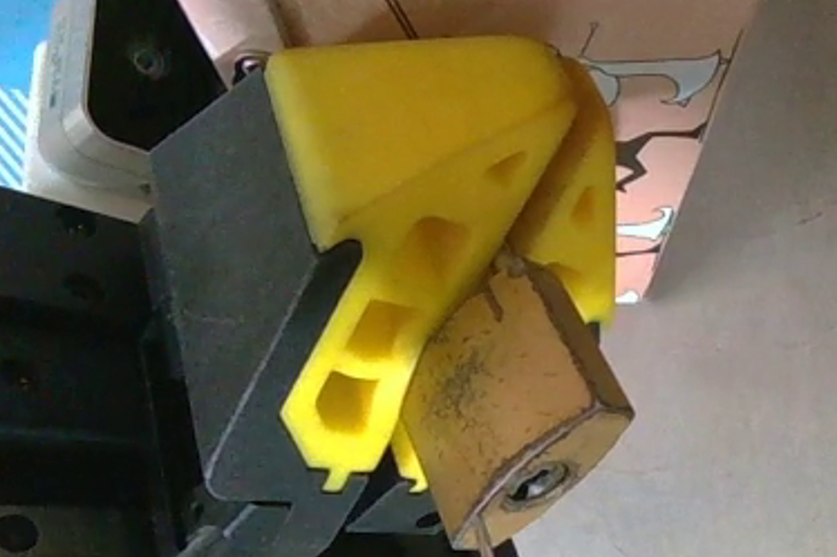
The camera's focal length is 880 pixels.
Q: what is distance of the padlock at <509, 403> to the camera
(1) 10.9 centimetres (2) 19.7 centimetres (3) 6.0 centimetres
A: 1
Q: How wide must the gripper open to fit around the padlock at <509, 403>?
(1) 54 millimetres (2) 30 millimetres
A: 2
